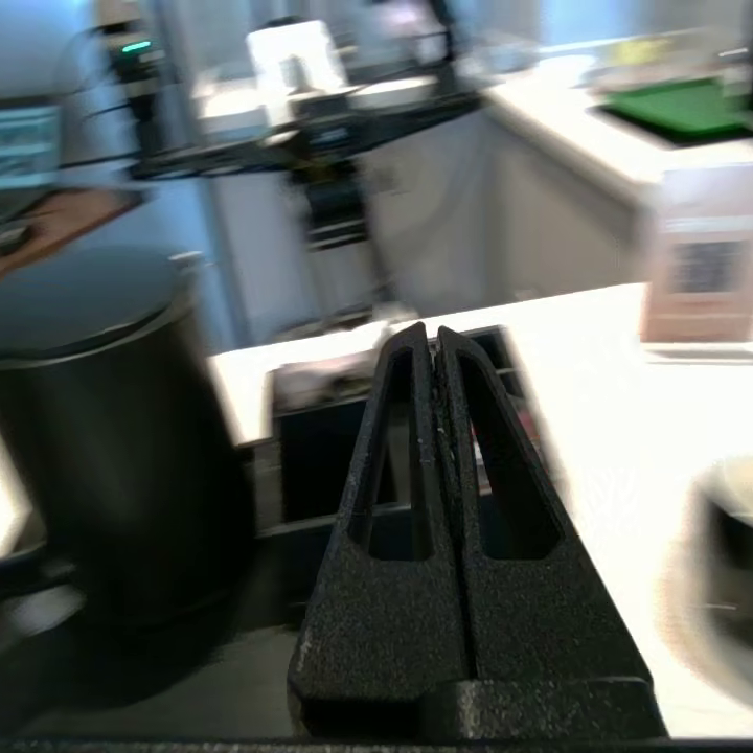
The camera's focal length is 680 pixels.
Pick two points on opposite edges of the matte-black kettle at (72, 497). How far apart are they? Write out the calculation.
Actual size ≈ 20.3 cm
Edges: (7, 277), (109, 620)
Size in the image = √((109 − 7)² + (620 − 277)²) = 358 px
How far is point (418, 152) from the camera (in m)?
1.60
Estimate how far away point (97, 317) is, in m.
0.34
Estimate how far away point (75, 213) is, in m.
1.20
